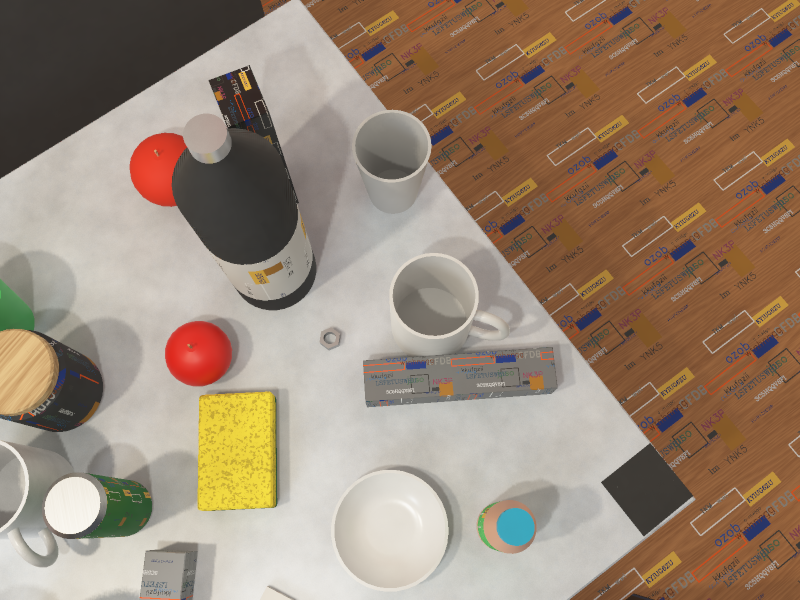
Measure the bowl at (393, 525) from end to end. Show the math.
Real span ~ 10.9 cm
Edge pixels: (347, 572), (431, 488)
Span in pixels = sqrt((431 - 347)**2 + (572 - 488)**2) = 119 px
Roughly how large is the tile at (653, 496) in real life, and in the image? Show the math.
Real span ~ 6.2 cm
Edge pixels: (626, 463), (668, 515)
Span in pixels = sqrt((668 - 626)**2 + (515 - 463)**2) = 67 px
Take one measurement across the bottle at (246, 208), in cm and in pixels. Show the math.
Real span ~ 8.5 cm
Edge pixels: (202, 240), (288, 179)
Span in pixels = sqrt((288 - 202)**2 + (240 - 179)**2) = 105 px
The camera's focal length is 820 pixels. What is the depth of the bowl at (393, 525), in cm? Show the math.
Depth = focal length * real span / span in pixels = 820 * 10.9 / 119 = 75.1 cm
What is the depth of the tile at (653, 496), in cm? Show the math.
Depth = focal length * real span / span in pixels = 820 * 6.2 / 67 = 75.9 cm
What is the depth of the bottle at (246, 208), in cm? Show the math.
Depth = focal length * real span / span in pixels = 820 * 8.5 / 105 = 66.4 cm
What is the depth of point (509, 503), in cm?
70.8
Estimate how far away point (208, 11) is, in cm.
111.4
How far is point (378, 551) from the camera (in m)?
0.78
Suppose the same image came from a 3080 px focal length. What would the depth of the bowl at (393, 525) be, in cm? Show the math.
Depth = focal length * real span / span in pixels = 3080 * 10.9 / 119 = 282.1 cm
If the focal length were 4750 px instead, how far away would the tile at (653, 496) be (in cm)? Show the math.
Depth = focal length * real span / span in pixels = 4750 * 6.2 / 67 = 439.6 cm
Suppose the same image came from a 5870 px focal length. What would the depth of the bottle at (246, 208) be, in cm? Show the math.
Depth = focal length * real span / span in pixels = 5870 * 8.5 / 105 = 475.2 cm
